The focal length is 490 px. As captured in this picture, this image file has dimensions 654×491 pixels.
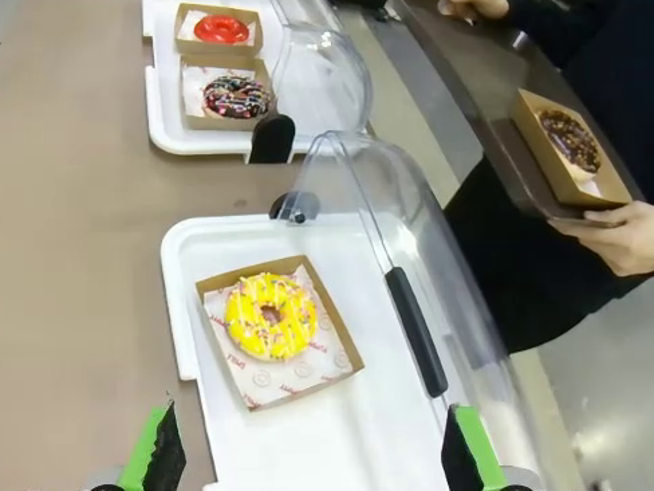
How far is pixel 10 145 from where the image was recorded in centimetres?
52.8

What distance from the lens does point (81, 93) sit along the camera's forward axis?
2.019 feet

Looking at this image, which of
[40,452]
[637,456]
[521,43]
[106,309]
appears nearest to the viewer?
[40,452]

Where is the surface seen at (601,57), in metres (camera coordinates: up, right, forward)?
(0.268, 0.383, 0.569)

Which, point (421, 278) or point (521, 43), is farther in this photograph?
point (521, 43)

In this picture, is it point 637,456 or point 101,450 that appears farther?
point 637,456

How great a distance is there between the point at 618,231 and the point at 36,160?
660 millimetres

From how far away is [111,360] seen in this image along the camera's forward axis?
1.404 ft

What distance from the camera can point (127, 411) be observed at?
406 mm

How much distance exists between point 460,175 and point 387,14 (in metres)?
1.422

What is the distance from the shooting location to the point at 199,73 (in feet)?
2.236

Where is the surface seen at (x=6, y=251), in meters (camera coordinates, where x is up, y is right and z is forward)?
(0.000, -0.349, 0.450)

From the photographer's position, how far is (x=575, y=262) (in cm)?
67.2

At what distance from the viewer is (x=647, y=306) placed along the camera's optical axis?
2306 millimetres

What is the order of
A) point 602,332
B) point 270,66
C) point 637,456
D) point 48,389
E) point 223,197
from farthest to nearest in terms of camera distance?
point 602,332, point 637,456, point 270,66, point 223,197, point 48,389

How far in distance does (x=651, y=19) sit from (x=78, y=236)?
0.755 m

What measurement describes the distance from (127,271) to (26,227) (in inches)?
5.37

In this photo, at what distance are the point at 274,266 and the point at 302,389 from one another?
0.437ft

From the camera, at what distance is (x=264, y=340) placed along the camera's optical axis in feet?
1.492

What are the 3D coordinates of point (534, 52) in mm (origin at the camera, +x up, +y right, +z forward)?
(287, 306, 636)

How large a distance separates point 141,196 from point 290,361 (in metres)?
0.263

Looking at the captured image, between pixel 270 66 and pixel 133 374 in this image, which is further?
pixel 270 66

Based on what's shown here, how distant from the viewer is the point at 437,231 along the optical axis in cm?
42.2
